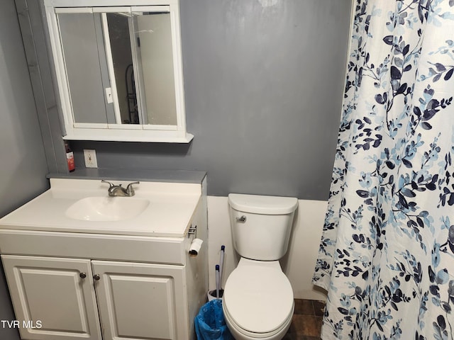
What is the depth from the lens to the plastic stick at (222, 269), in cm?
196.4
